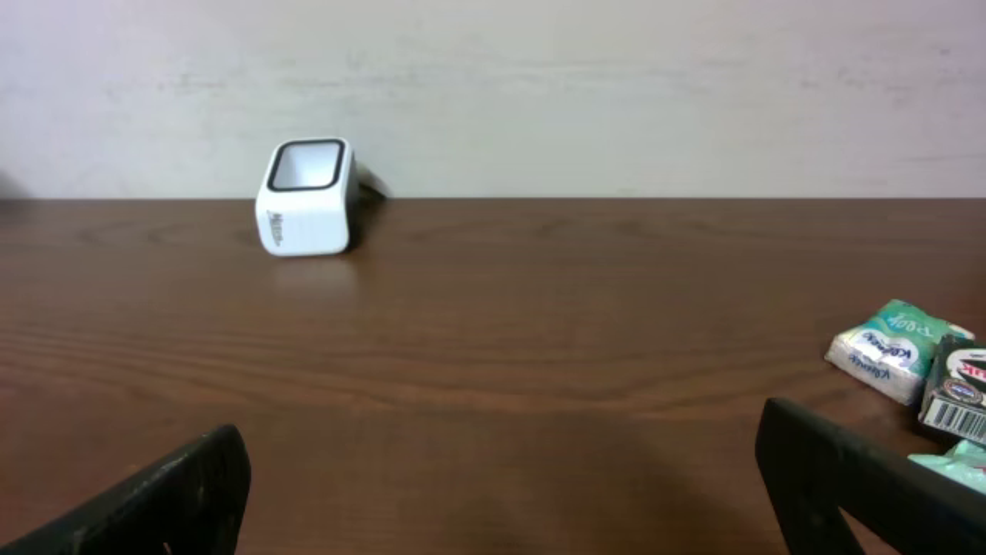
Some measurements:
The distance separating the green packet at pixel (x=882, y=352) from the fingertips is 33.7 cm.
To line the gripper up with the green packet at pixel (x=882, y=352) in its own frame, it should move 25.1 cm right and 10.5 cm down.
